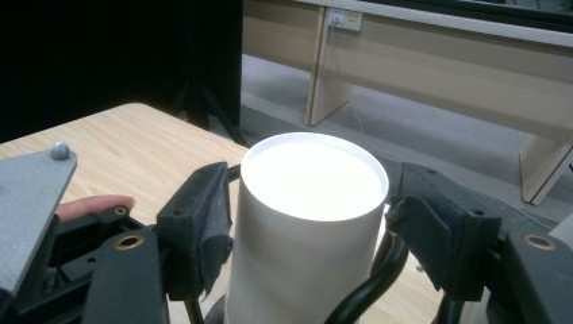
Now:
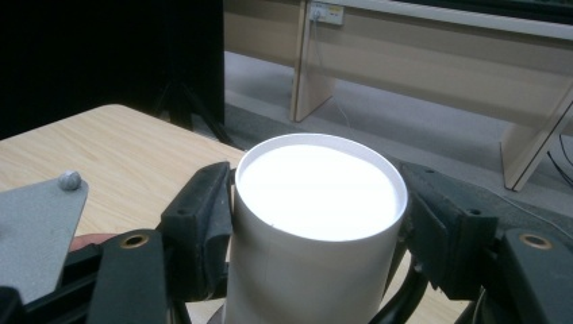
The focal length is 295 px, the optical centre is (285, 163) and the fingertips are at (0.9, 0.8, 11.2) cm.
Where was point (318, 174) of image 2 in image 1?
[313, 170]
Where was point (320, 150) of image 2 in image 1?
[318, 149]
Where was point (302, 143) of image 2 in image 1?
[302, 141]
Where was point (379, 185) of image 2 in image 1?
[366, 179]
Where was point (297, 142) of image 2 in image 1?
[298, 140]
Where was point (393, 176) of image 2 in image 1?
[379, 170]
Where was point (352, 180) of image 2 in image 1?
[342, 176]
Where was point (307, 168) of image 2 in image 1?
[304, 164]
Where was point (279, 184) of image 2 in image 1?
[277, 177]
